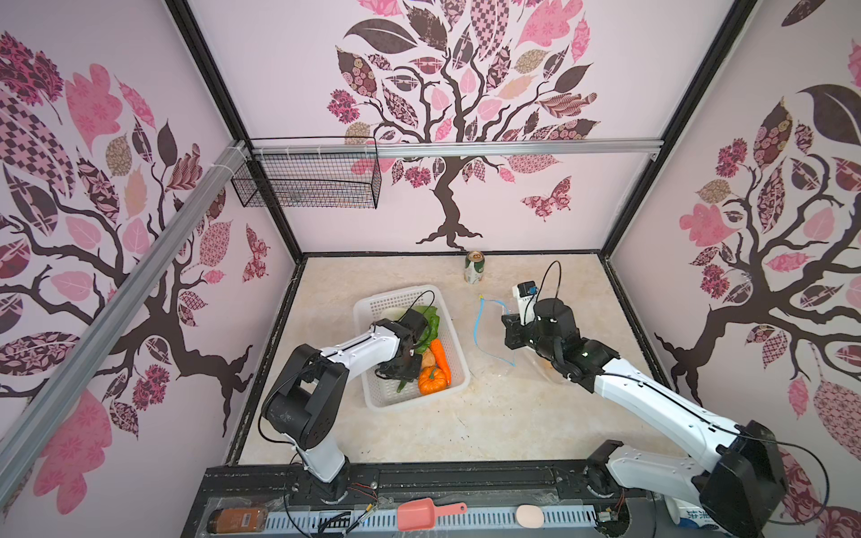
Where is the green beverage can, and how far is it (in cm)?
(474, 266), 106.7 cm
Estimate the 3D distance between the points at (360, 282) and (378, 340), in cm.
58.1
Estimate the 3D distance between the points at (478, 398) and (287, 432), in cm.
54.5
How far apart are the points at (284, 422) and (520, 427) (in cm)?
60.0
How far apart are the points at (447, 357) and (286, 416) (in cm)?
52.5
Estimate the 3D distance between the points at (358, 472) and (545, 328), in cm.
55.7
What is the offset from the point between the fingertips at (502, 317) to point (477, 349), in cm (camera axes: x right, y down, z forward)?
-6.1, 8.2, 1.3
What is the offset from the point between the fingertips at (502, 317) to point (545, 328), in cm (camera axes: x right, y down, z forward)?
4.2, 0.0, -20.0
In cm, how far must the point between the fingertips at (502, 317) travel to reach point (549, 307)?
20.9
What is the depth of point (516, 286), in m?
0.720
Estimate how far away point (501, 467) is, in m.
0.791
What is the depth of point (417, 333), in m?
0.775
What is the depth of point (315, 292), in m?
1.132
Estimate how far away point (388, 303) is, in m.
1.004
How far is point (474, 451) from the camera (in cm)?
81.0
